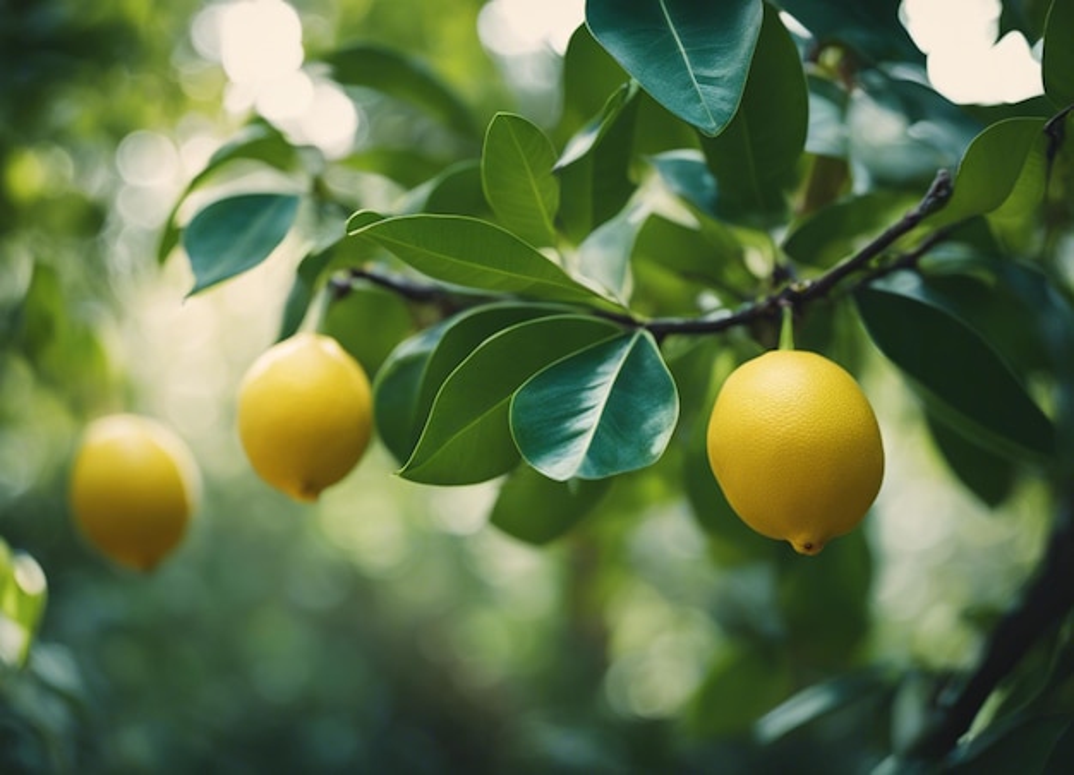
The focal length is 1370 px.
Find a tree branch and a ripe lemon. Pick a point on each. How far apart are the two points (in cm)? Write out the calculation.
Tree branch: at (719, 319), depth ~ 56.1 cm
Ripe lemon: at (795, 448), depth ~ 48.8 cm
Gap across the image ~ 5.2 cm
Depth gap = 56.1 - 48.8 = 7.3 cm
Total distance = sqrt(gap across the image**2 + depth gap**2) = sqrt(5.2**2 + 7.3**2) = 9.0 cm
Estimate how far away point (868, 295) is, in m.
0.58
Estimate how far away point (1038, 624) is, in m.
0.67
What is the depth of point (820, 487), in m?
0.49
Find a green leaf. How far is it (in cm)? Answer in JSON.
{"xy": [477, 256], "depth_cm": 51.7}
